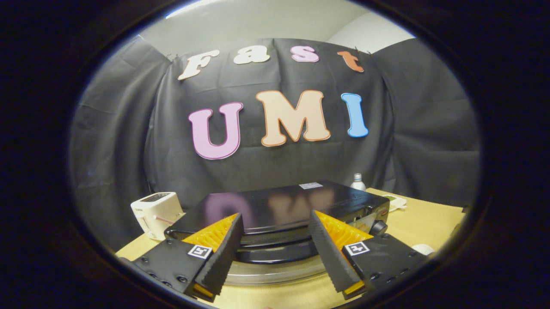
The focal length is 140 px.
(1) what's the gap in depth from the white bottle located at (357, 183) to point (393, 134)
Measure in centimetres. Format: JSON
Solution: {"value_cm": 32.2}
